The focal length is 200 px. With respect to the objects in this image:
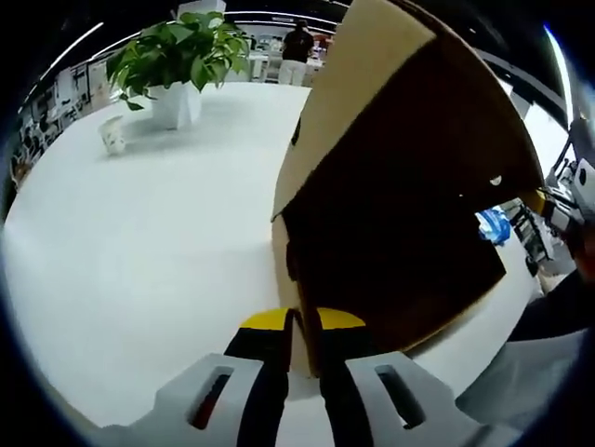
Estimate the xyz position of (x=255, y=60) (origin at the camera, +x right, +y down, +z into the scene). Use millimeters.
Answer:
(-734, -2374, 2110)

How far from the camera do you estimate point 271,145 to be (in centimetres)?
37.2

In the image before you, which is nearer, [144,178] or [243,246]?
[243,246]

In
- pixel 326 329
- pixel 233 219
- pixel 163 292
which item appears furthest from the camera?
pixel 233 219

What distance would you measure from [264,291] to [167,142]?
39.0 centimetres

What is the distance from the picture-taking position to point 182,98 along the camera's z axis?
31.7cm

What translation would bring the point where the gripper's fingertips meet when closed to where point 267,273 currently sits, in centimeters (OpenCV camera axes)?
(-3.8, 0.5, 8.1)

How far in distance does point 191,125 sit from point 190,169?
0.207 metres

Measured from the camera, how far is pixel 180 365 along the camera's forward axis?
120 mm

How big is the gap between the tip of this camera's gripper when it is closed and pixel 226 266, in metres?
0.112

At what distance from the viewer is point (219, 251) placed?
0.208 m

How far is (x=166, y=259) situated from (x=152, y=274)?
0.088ft

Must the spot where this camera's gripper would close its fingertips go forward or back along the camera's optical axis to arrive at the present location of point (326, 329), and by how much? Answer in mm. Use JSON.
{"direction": "back", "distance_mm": 40}

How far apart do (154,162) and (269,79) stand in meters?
2.907

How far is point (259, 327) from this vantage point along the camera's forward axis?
0.086 metres

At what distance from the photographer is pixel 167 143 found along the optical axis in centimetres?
32.8

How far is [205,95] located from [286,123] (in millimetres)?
421

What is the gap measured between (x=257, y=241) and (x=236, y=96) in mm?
625

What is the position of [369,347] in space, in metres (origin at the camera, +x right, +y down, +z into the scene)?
(0.027, 0.052, 0.067)

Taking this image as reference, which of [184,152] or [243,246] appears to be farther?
[184,152]

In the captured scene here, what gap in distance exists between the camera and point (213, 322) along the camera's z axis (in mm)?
158

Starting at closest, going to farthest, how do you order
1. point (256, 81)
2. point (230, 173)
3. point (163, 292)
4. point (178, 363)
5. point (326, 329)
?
point (326, 329) < point (178, 363) < point (163, 292) < point (230, 173) < point (256, 81)

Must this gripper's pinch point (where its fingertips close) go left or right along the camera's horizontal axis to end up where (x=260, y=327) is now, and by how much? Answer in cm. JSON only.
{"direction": "left", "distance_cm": 1.9}

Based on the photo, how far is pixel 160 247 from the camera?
0.191 m

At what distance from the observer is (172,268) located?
180mm

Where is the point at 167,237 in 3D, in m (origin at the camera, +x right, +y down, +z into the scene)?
(-0.171, 0.020, 0.201)
